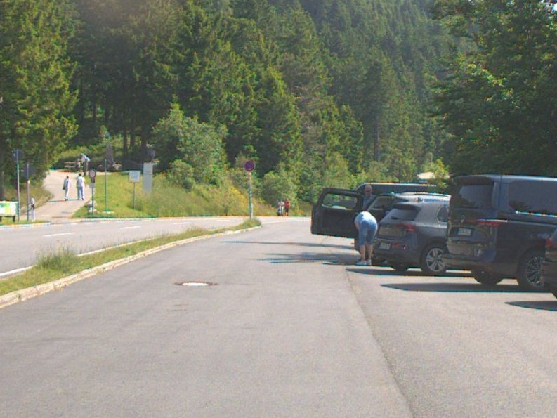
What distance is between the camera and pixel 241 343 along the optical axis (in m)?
11.5

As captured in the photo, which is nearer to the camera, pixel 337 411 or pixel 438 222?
pixel 337 411

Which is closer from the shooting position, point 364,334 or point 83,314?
point 364,334

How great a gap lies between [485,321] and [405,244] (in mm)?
8522

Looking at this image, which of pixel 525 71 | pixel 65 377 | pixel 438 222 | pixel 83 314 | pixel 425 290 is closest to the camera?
pixel 65 377

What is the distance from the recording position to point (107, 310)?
1460cm

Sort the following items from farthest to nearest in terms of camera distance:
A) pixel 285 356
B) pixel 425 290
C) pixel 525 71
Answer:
pixel 525 71 > pixel 425 290 > pixel 285 356

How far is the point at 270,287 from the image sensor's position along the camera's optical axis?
61.0 feet

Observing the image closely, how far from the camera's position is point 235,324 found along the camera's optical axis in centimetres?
1314

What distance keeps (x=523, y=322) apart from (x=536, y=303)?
2.63 m

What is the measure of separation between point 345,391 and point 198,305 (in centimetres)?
693

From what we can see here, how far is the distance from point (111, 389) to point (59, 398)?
0.49 meters

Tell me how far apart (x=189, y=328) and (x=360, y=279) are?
812cm

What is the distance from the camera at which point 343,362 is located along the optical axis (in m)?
10.1

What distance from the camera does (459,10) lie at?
128 ft

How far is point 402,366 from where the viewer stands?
9857mm

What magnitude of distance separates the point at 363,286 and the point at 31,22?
2103 inches

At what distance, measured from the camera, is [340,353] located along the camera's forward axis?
10.7 metres

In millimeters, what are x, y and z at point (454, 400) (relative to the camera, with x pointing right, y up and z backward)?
(1290, -1333, -8280)

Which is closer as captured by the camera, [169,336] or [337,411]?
[337,411]

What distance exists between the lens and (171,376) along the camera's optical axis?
915cm

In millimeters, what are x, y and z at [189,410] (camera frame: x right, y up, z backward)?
(-614, -1336, -7950)

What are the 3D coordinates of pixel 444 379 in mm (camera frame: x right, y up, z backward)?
(1357, -1322, -9242)
